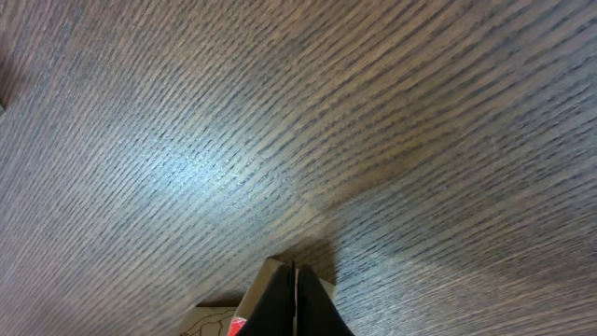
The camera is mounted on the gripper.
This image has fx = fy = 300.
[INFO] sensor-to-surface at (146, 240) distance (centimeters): 13.6
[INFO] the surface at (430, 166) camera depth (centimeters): 9.3
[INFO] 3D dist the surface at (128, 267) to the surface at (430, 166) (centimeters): 14.3
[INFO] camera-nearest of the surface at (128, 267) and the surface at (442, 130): surface at (442, 130)
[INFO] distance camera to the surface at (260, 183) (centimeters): 11.0
